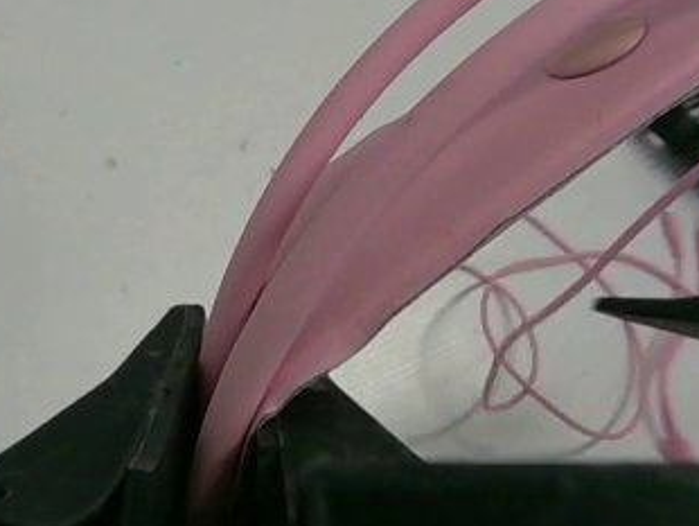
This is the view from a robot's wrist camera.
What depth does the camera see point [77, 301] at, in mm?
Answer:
It's about 521 millimeters away.
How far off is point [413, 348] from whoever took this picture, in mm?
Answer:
About 587 millimeters.
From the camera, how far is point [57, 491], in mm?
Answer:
I'd estimate 72 millimeters.
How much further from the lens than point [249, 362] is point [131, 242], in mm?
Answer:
I'd say 442 millimeters.
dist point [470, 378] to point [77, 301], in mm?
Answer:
Just about 258 millimeters.
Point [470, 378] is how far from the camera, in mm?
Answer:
I'd estimate 594 millimeters.
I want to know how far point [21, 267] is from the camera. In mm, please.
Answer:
I'd say 515 millimeters.
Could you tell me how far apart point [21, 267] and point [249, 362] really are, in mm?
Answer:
They're about 454 millimeters apart.
